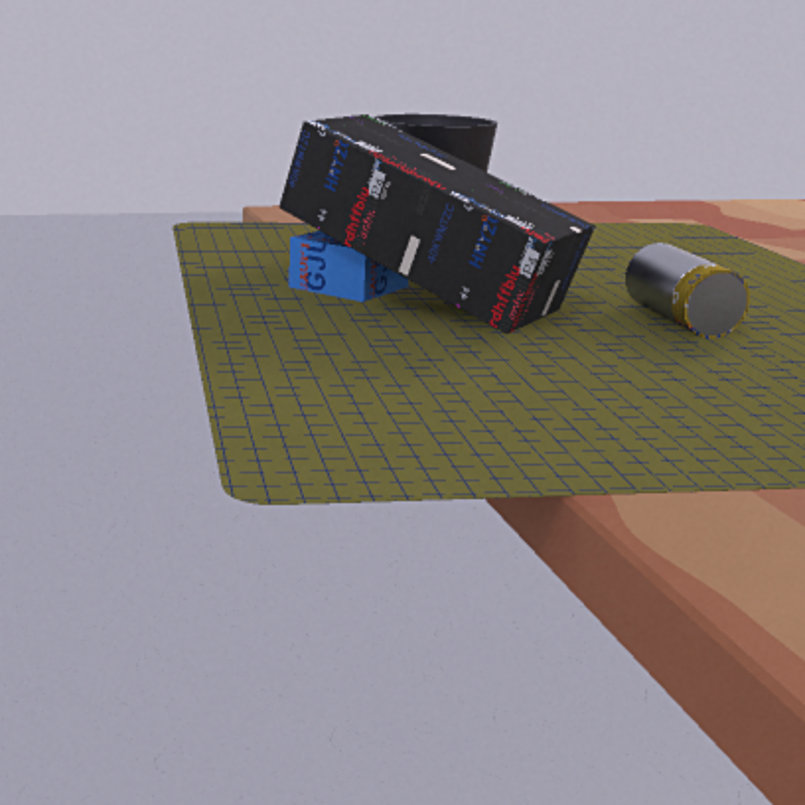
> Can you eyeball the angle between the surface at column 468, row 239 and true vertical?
0 degrees
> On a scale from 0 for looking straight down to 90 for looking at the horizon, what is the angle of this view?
71 degrees
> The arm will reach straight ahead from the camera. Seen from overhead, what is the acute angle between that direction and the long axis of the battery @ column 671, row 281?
17 degrees
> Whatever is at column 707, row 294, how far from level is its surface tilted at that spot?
90 degrees
